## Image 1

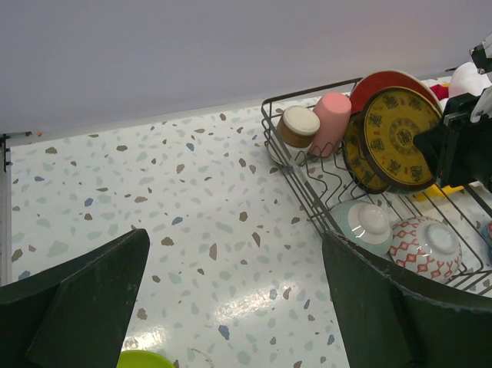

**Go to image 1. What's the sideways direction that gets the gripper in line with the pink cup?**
right

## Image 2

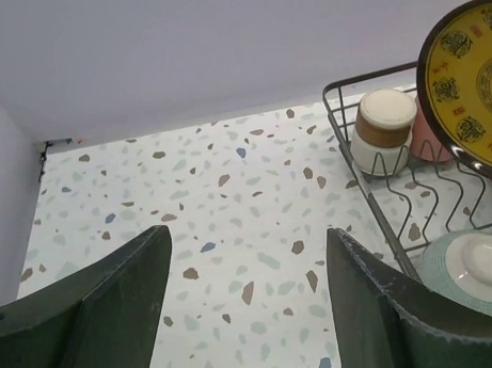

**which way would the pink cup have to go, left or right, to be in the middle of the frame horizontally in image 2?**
left

